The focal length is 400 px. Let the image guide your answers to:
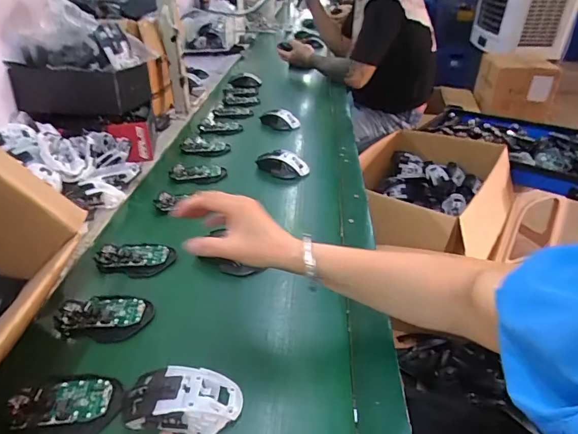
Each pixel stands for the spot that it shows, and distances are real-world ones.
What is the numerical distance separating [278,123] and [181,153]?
282 mm

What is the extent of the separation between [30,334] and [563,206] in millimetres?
1785

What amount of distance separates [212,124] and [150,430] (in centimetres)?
85.3

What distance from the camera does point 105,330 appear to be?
484mm

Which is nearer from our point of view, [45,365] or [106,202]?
[45,365]

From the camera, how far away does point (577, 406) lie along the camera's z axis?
0.234 metres

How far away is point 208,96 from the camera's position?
4.318 ft

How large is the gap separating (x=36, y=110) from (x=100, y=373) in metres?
0.679

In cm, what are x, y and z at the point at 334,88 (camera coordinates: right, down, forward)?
(16.8, -47.6, 149.5)

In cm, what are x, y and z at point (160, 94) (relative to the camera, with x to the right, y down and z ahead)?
(-35.9, -34.1, 111.4)

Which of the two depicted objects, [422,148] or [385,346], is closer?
[385,346]

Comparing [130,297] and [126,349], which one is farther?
[130,297]

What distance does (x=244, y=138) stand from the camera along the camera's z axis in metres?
1.017

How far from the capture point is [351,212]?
70.3cm

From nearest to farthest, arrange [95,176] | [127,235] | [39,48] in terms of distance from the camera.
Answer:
[127,235]
[95,176]
[39,48]

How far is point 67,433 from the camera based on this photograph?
38.0cm

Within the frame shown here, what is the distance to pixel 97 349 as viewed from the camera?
0.464m

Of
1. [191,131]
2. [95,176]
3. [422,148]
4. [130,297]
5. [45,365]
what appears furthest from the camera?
[422,148]

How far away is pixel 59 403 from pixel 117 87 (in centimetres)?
63.5

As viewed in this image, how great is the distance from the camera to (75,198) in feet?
2.251

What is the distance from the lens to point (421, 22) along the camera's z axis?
1.565 m

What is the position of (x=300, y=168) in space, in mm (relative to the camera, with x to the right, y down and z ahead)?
(23, -100, 831)

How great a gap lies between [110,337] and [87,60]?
0.655m
